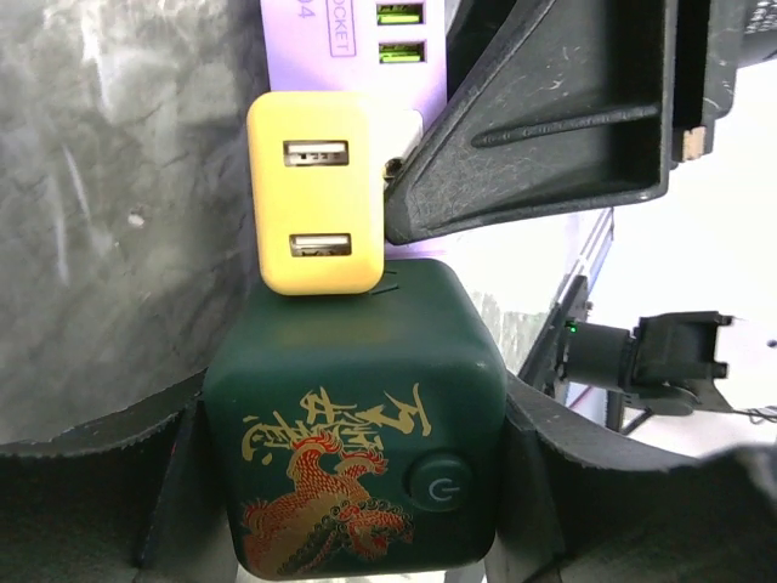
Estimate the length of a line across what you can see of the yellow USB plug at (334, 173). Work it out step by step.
Actual size: about 4.0 cm
Edge pixels: (334, 91), (334, 293)
Size in the image = 293 - 91 = 202 px
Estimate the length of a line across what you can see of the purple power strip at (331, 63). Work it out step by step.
Actual size: about 4.6 cm
Edge pixels: (268, 63), (444, 63)
Size in the image = 444 - 268 = 176 px
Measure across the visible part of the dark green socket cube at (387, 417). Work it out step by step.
Actual size: about 5.3 cm
Edge pixels: (213, 431), (504, 408)
Size in the image = sqrt((504 - 213)^2 + (431 - 408)^2) = 292 px
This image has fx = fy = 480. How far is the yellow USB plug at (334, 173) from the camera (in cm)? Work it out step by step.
Depth = focal length * actual size / size in the image = 480 * 4.0 / 202 = 9.5 cm
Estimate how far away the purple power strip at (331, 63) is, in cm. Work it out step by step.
Depth = focal length * actual size / size in the image = 480 * 4.6 / 176 = 12.5 cm
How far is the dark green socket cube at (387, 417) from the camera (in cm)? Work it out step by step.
Depth = focal length * actual size / size in the image = 480 * 5.3 / 292 = 8.7 cm
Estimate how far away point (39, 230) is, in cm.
10.5
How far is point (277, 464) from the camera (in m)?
0.087
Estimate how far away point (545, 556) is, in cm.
7.1
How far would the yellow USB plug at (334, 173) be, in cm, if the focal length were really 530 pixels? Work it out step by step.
Depth = focal length * actual size / size in the image = 530 * 4.0 / 202 = 10.5 cm
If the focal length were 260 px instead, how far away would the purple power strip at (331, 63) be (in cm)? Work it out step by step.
Depth = focal length * actual size / size in the image = 260 * 4.6 / 176 = 6.8 cm
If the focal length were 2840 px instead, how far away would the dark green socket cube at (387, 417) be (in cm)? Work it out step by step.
Depth = focal length * actual size / size in the image = 2840 * 5.3 / 292 = 51.5 cm
